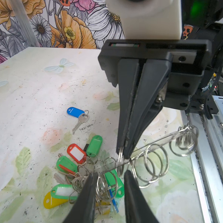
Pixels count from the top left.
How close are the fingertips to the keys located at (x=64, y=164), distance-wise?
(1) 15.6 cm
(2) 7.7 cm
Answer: (1) 15.6 cm
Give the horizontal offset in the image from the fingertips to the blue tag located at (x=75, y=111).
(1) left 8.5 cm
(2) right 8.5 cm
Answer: (1) left 8.5 cm
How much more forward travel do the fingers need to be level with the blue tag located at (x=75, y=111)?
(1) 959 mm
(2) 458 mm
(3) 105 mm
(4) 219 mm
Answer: (4) 219 mm
